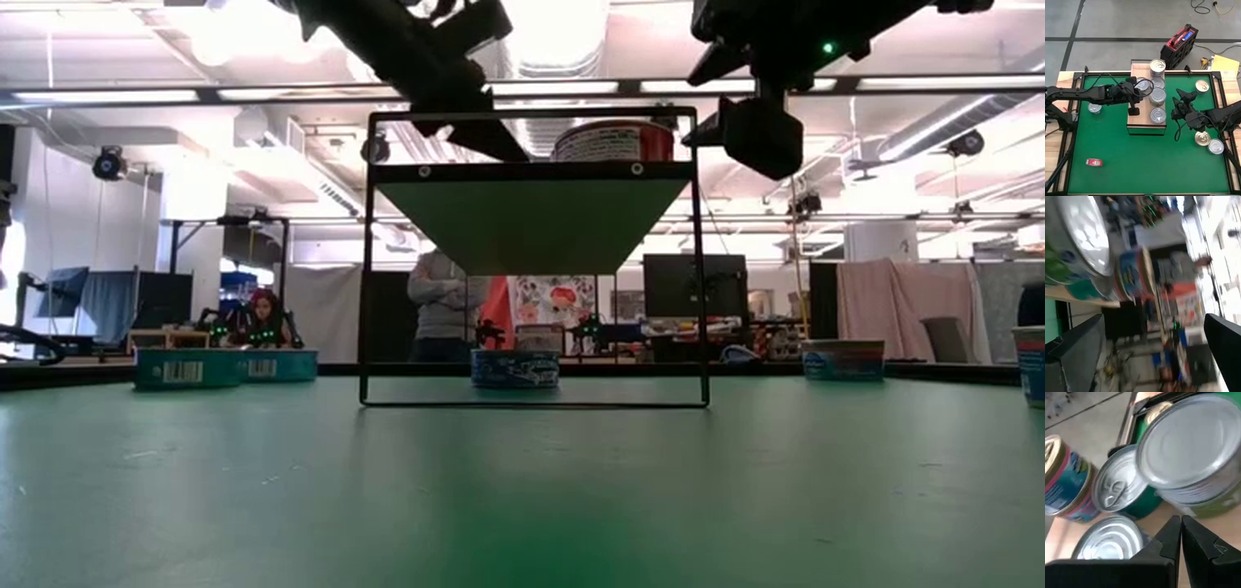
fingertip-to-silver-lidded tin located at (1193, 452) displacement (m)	0.01 right, 0.04 up and 0.02 forward
